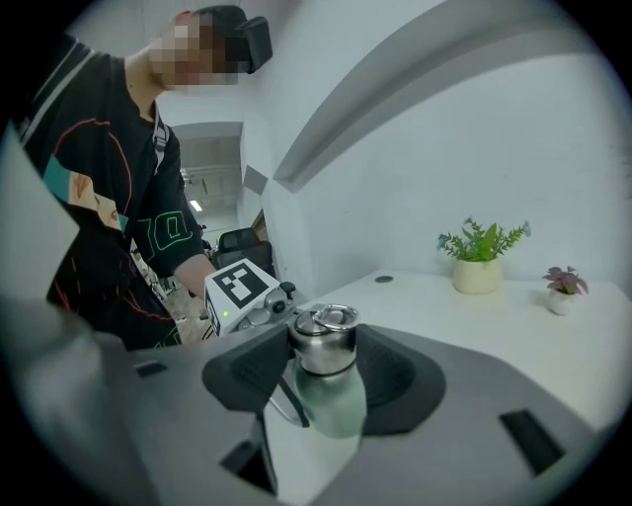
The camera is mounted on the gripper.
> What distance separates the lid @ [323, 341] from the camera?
The depth is 9.8 cm.
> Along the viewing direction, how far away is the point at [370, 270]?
About 68.2 cm.
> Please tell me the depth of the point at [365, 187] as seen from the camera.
Depth: 59.1 cm.
